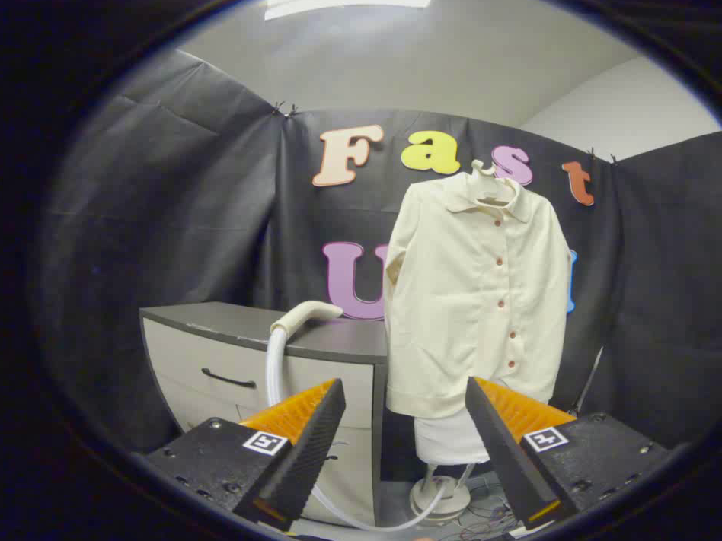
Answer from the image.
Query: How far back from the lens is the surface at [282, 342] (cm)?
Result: Roughly 32.9 cm.
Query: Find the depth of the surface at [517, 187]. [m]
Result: 0.493 m from the camera.
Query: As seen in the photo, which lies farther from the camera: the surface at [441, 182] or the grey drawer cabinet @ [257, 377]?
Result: Farther: the surface at [441, 182]
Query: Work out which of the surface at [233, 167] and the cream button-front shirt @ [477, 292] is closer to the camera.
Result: Closer: the cream button-front shirt @ [477, 292]
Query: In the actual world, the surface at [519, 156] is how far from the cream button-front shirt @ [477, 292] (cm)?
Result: I'd say 84.6 cm.
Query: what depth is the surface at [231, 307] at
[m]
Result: 0.640 m or so.
